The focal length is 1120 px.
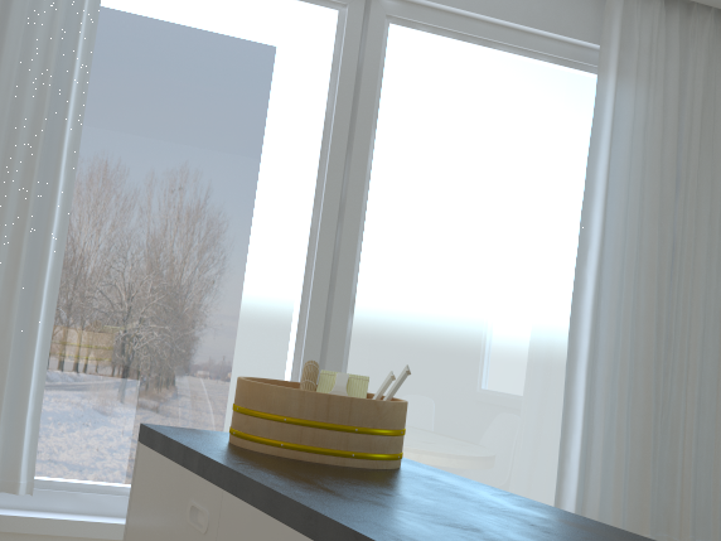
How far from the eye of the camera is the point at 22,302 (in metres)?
3.38

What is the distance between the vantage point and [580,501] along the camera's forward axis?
4210 millimetres

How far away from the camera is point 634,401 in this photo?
4.32 metres

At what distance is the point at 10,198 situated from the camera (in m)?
3.32

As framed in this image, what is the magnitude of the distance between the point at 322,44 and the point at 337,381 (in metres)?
1.72

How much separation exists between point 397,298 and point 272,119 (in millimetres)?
796

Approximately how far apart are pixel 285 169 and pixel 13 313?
1.10m

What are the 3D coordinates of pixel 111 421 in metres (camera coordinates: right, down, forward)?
(-0.81, 0.49, 3.65)

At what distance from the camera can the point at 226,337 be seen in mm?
3823

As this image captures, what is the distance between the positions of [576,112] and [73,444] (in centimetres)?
230

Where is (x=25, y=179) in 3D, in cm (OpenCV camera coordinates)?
(-103, -27, 334)

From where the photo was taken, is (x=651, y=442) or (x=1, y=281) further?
(x=651, y=442)

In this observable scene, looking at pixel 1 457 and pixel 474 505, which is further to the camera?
pixel 1 457

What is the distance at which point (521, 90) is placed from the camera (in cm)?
435

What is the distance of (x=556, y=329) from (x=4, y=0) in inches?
93.9

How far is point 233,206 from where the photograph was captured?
3.83m

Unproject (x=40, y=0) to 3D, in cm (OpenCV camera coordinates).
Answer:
(-100, -84, 337)

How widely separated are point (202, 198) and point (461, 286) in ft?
3.47

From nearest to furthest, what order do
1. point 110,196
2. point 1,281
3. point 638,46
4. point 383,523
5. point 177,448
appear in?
point 383,523 < point 177,448 < point 1,281 < point 110,196 < point 638,46

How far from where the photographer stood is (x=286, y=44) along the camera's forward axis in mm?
3922

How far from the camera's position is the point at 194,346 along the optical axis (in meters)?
3.77

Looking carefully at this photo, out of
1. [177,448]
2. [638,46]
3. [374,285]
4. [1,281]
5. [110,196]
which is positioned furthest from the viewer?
[638,46]

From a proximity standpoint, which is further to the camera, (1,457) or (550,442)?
(550,442)
